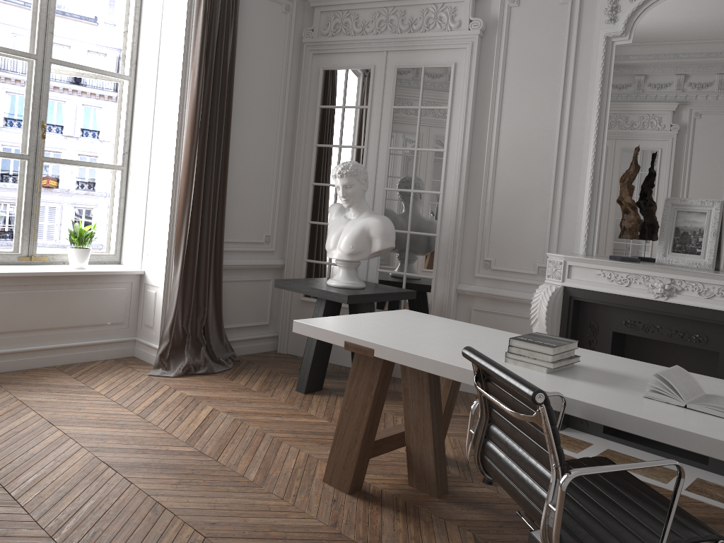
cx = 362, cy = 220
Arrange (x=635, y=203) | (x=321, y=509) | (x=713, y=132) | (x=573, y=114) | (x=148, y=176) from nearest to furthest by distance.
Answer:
(x=321, y=509), (x=713, y=132), (x=635, y=203), (x=573, y=114), (x=148, y=176)

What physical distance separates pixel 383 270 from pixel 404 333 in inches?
82.0

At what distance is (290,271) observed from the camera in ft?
17.9

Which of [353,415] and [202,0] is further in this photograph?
[202,0]

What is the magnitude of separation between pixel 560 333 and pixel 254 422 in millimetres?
2019

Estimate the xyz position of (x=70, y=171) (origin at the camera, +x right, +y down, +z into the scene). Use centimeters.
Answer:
(-350, -59, 751)

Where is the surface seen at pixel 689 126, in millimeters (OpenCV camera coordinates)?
(2077, -596, 3970)

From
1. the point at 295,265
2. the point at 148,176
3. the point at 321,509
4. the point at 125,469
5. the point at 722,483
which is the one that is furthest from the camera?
the point at 295,265

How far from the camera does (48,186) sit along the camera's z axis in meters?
7.37

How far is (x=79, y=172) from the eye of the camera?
7570 millimetres

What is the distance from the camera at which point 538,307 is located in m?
4.08

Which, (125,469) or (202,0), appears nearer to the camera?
(125,469)

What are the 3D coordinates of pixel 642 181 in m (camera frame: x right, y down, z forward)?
(1.86, -0.26, 4.15)

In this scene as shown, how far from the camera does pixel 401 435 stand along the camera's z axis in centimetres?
317

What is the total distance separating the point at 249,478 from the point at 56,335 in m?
2.31

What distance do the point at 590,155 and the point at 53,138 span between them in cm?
605

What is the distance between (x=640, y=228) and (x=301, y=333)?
245cm

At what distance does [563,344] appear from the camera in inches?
98.9

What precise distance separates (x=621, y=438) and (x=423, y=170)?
7.70 feet

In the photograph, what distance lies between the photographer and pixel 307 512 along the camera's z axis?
8.84 feet

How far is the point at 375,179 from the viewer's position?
5.13 meters

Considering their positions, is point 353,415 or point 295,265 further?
point 295,265

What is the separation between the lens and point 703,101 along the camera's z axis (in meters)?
3.92
